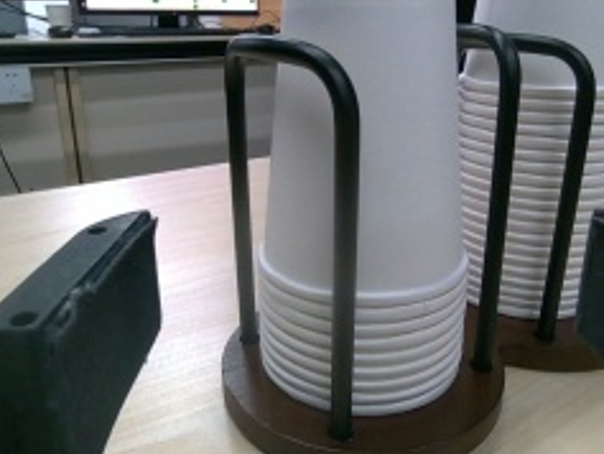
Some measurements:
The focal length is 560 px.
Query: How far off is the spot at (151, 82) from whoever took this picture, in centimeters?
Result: 155.5 centimeters
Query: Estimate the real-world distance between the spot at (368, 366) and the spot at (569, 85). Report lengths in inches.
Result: 5.2 inches
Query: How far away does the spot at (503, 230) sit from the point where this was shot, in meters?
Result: 0.190 meters
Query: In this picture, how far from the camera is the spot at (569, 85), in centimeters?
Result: 20.7 centimeters
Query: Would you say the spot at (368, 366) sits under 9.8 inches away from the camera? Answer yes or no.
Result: yes
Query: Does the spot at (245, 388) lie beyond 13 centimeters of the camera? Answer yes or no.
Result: yes
